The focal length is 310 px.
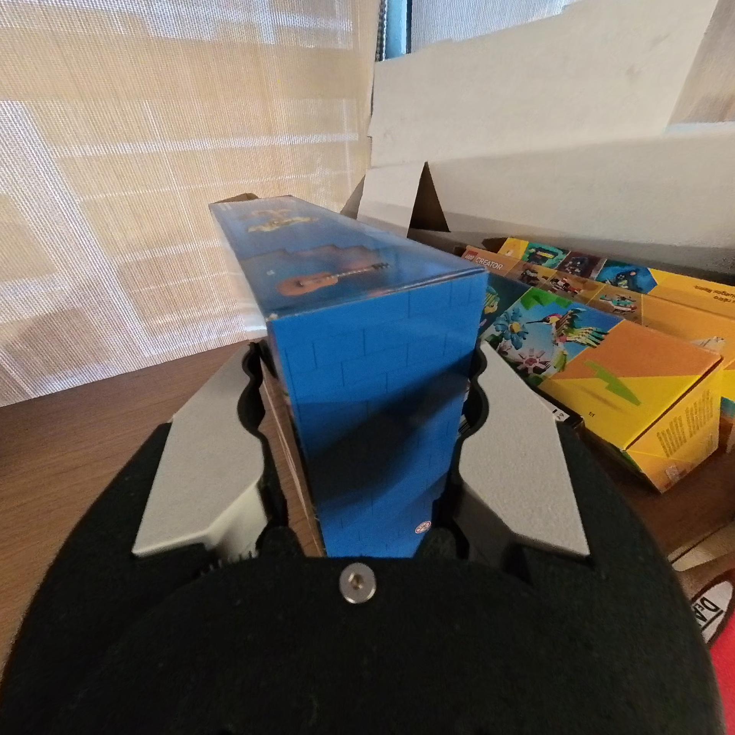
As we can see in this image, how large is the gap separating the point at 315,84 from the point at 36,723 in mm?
570

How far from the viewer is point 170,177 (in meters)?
0.382

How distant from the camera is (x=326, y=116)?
1.446ft

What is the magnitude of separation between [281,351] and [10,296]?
0.484m

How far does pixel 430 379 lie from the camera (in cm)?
11.8

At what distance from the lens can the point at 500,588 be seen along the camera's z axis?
0.049 meters

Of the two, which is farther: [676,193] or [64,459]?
[64,459]

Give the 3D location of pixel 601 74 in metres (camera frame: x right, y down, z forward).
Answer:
(0.201, -0.251, 0.264)

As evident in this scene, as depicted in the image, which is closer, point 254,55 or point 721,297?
point 721,297

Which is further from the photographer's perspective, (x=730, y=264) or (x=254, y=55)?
(x=254, y=55)

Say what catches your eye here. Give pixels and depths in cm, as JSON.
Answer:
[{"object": "long blue toy-brick box", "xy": [381, 397], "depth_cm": 11.2}, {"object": "brown wooden table", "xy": [79, 437], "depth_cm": 35.4}, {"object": "open white carton", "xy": [557, 119], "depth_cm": 28.6}]

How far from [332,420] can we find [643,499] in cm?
30.5

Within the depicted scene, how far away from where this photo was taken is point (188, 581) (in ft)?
0.176

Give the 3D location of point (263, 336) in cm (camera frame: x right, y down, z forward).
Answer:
(-3.5, -1.0, 10.2)

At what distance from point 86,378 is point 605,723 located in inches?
23.07

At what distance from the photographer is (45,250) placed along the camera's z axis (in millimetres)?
355

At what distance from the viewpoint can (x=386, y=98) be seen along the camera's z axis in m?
0.393

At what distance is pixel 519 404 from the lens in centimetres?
9.2
